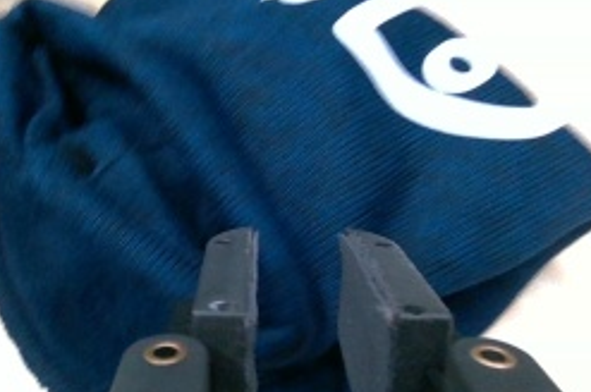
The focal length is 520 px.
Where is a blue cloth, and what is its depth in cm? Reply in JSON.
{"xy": [297, 115], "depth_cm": 15.5}
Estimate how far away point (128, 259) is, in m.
0.114
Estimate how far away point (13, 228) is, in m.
0.160
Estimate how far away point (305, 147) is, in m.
0.142
